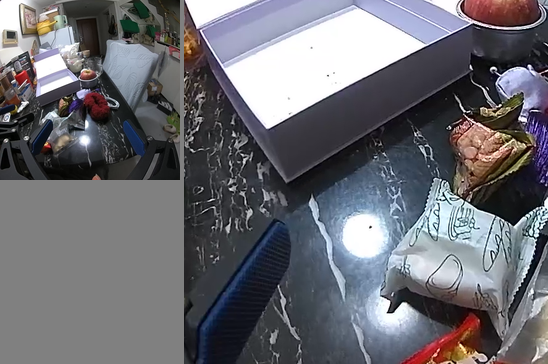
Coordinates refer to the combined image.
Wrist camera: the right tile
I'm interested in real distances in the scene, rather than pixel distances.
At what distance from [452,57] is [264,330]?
0.290 metres

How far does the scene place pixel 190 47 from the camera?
1.377ft

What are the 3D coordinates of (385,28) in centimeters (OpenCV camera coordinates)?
(2.1, -19.0, 44.3)

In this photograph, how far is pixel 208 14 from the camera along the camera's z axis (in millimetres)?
395

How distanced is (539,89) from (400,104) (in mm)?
126

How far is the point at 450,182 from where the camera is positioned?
11.57 inches

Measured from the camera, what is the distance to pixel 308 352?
0.226 m

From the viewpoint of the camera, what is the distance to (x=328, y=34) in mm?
446

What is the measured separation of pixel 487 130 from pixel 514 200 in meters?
0.068

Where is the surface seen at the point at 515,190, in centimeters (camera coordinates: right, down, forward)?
(11.5, 0.9, 27.8)

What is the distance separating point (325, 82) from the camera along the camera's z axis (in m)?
0.386

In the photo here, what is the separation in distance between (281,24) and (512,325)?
1.386ft

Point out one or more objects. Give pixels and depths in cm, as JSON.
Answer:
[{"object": "lavender box", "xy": [346, 58], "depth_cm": 41.0}, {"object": "worktop", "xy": [334, 311], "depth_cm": 24.2}]

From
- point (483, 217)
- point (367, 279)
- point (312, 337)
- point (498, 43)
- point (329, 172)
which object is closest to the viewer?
point (483, 217)

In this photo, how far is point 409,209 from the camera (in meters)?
0.284

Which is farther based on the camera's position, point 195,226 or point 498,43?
point 498,43

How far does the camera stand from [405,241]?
227mm

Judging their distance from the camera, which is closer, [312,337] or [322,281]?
[312,337]
